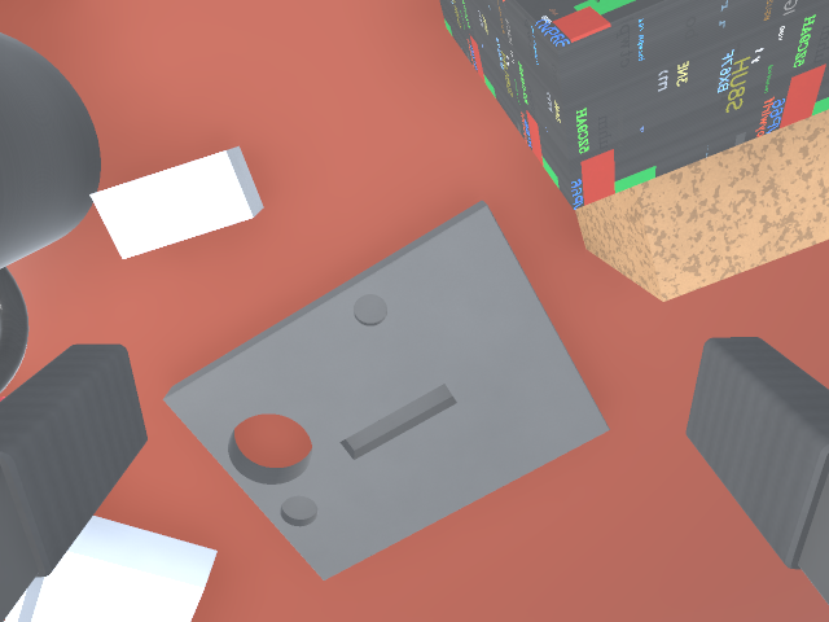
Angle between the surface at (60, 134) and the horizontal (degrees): 89 deg
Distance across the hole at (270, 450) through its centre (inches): 1.6in
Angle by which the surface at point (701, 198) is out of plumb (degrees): 90 deg
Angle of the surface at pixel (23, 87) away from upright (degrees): 1 deg
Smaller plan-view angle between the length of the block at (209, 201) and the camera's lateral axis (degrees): 17 deg
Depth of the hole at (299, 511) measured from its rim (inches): 0.2in
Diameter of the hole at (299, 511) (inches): 0.8in
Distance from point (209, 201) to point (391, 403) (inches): 4.9in
